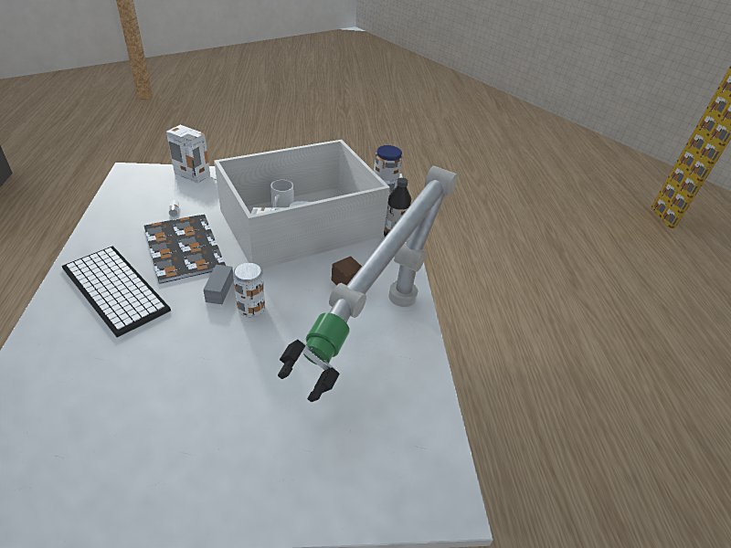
**Question:** I'd like the distance from the camera to the spot at pixel (154, 293). Reply in plain English.
**Answer:** Its depth is about 1.19 metres.

**Question:** How do the spot at pixel (159, 314) and the box near (188, 153) compare, which is closer to the camera? Reply in plain English.
**Answer:** The closer one is the spot at pixel (159, 314).

**Question:** What's the distance to the cube near (344, 270) from the camera position? Reply in plain English.
**Answer:** 1.24 metres or so.

**Question:** What is the direct line distance between the spot at pixel (159, 314) and the spot at pixel (450, 216)? Reply in plain English.
**Answer:** They're about 1.97 metres apart.

